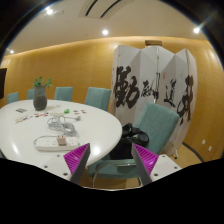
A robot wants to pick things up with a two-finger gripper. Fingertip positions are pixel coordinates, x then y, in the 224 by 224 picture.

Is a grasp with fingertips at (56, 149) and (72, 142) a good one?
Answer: No

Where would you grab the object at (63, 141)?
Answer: [[56, 142], [68, 142]]

